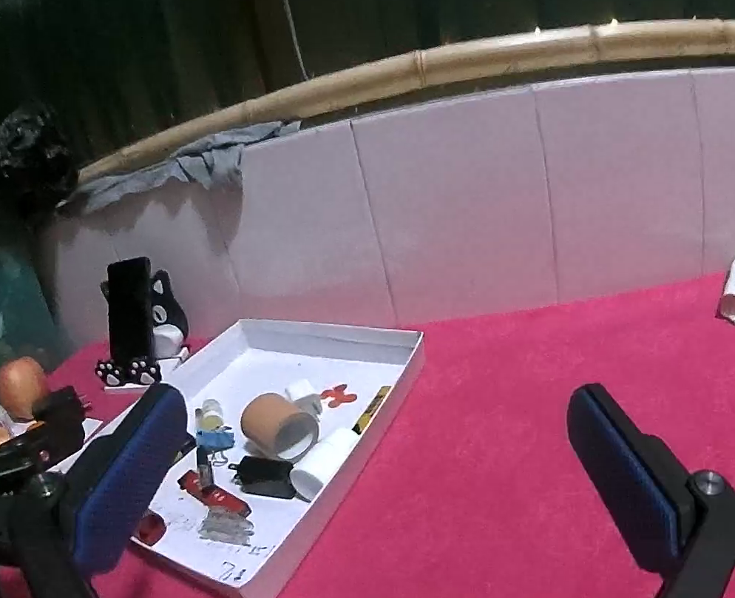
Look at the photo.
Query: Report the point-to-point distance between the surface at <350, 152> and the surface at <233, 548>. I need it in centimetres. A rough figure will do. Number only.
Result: 39
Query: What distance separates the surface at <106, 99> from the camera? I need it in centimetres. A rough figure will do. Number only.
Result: 64
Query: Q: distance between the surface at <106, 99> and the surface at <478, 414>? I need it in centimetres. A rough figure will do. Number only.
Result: 75
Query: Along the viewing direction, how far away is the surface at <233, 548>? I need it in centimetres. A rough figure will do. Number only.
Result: 29
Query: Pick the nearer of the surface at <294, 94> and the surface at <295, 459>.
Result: surface at <295, 459>
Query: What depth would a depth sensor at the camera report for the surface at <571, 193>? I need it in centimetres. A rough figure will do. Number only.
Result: 44
